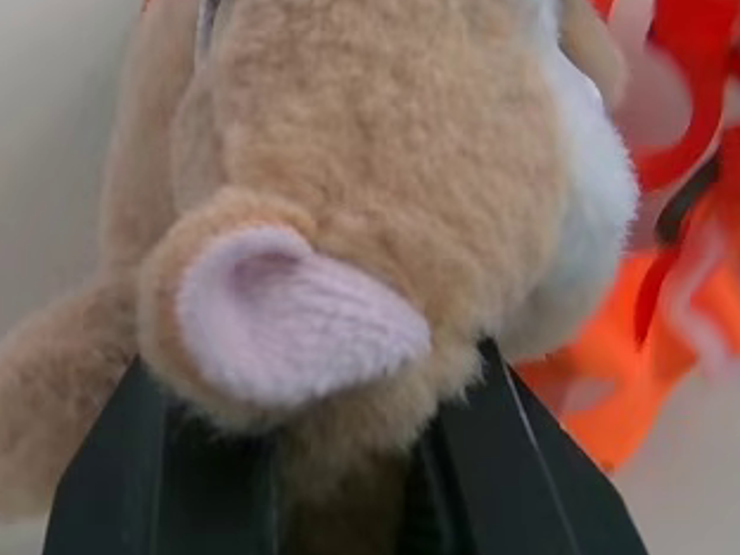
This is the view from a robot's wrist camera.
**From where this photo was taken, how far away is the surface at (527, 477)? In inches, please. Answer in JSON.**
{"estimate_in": 2.6}

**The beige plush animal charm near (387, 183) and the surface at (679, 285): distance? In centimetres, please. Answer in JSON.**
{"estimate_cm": 20.5}

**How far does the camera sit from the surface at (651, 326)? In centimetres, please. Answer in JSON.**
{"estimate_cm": 25.4}

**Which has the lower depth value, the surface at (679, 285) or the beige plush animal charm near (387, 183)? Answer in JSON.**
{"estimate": "beige plush animal charm near (387, 183)"}

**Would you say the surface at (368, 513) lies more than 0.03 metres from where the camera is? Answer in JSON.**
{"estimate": true}

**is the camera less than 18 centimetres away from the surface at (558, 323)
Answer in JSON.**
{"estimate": true}

